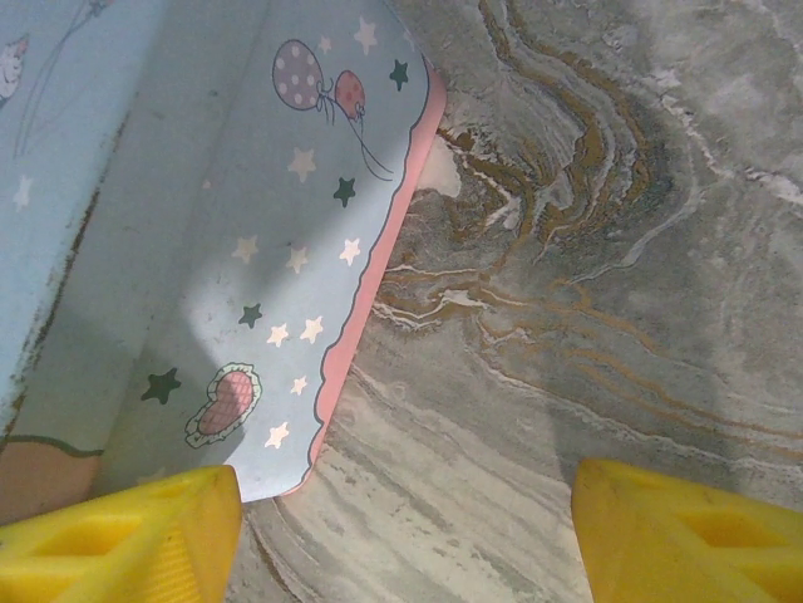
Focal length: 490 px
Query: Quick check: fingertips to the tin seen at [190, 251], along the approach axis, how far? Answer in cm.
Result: about 0.7 cm
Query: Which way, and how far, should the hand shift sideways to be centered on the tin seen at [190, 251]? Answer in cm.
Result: left 3.6 cm
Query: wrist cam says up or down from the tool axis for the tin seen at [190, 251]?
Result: up
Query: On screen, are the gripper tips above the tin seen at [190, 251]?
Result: no
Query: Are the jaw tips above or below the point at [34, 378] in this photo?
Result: below
